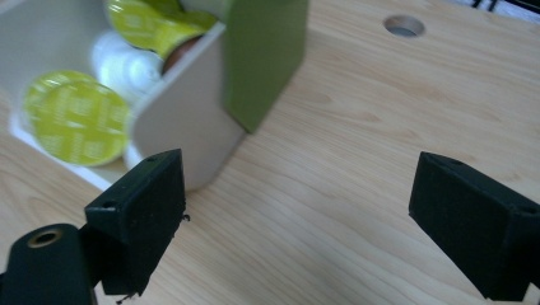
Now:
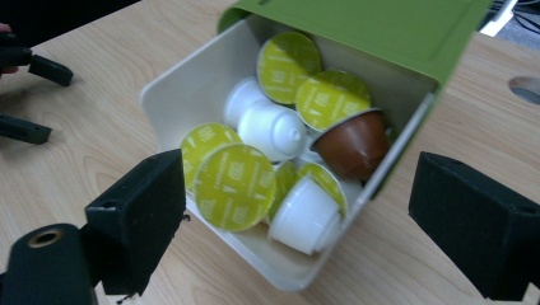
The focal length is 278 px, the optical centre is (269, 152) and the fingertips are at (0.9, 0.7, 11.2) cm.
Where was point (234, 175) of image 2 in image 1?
[79, 111]
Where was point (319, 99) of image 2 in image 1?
[175, 39]
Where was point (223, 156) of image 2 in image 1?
[62, 93]
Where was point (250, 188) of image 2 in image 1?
[101, 123]
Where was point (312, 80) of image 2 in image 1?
[170, 23]
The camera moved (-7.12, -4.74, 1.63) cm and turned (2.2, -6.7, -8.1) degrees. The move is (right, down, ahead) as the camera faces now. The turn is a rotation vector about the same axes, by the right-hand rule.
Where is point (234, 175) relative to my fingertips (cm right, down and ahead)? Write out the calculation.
Match in image 1: (79, 111)
Lens distortion: small
Without the rotation = (79, 111) rotated by (-2.2, 6.7, 8.1) degrees = (130, 102)
Disparity in x = 130 − 234 = -104 px
Pixels from centre = 130 − 269 = -139 px
Depth = (focal length × move right − pixels from centre × move ahead) ÷ disparity = (278 × (-7.12) − (-139) × 1.63) ÷ (-104) = (-1979.36 − (-226.57)) ÷ (-104) = -1752.79 ÷ (-104) = 16.9 cm
Right of the camera = (x − centre x) × depth ÷ focal length = (234 − 269) × 16.9 ÷ 278 = -2.1 cm
Down from the camera = (y − centre y) × depth ÷ focal length = (175 − 152) × 16.9 ÷ 278 = 1.4 cm
From the fingertips = (right, down, depth) − fingertips = (-2.1, 1.4, 16.9) − (0.9, 0.7, 11.2) = (-3.0, 0.7, 5.7) cm
Would the fingertips close on that exact spot? no
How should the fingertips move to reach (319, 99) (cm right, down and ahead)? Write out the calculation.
Match in image 1: (175, 39)
Lens distortion: small
Without the rotation = (175, 39) rotated by (-2.2, 6.7, 8.1) degrees = (226, 45)
Disparity in x = 226 − 319 = -93 px
Pixels from centre = 226 − 269 = -43 px
Depth = (focal length × move right − pixels from centre × move ahead) ÷ disparity = (278 × (-7.12) − (-43) × 1.63) ÷ (-93) = (-1979.36 − (-70.09)) ÷ (-93) = -1909.27 ÷ (-93) = 20.5 cm
Right of the camera = (x − centre x) × depth ÷ focal length = (319 − 269) × 20.5 ÷ 278 = 3.7 cm
Down from the camera = (y − centre y) × depth ÷ focal length = (99 − 152) × 20.5 ÷ 278 = -3.9 cm
From the fingertips = (right, down, depth) − fingertips = (3.7, -3.9, 20.5) − (0.9, 0.7, 11.2) = (2.8, -4.6, 9.3) cm
Would the fingertips close on that exact spot? no
